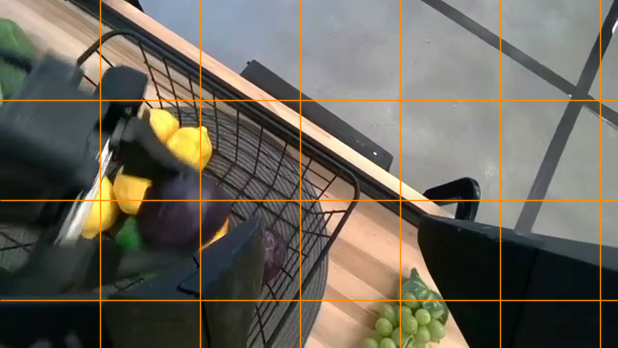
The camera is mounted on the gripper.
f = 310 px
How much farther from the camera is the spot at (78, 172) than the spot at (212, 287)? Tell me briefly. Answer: 111 mm.
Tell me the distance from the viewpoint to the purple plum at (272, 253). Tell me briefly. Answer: I'd estimate 336 mm.
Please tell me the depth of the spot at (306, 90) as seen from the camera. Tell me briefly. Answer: Close to 1413 mm.
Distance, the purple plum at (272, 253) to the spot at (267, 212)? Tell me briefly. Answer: About 75 mm.
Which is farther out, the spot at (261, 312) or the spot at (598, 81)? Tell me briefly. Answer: The spot at (598, 81), I'd say.
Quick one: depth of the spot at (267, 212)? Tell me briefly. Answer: The camera is 399 mm from the spot at (267, 212).
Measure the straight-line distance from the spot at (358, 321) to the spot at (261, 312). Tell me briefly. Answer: Approximately 120 mm.
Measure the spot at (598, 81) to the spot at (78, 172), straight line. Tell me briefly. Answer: Estimated: 2235 mm.
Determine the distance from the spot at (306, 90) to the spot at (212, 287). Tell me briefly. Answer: It's about 1409 mm.
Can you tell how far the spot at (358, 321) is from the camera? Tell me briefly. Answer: 385 mm, roughly.
